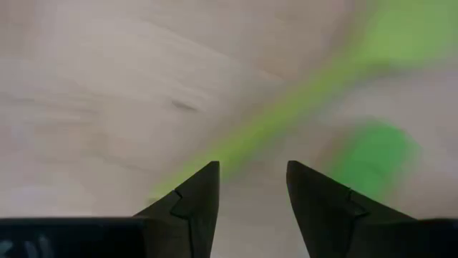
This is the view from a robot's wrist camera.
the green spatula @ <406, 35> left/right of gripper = Right.
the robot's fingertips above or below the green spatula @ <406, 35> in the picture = Below.
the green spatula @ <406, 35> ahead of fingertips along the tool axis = 37 mm.
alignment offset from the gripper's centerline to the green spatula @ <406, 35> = Right 83 mm, then up 60 mm.
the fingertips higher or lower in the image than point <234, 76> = Lower.
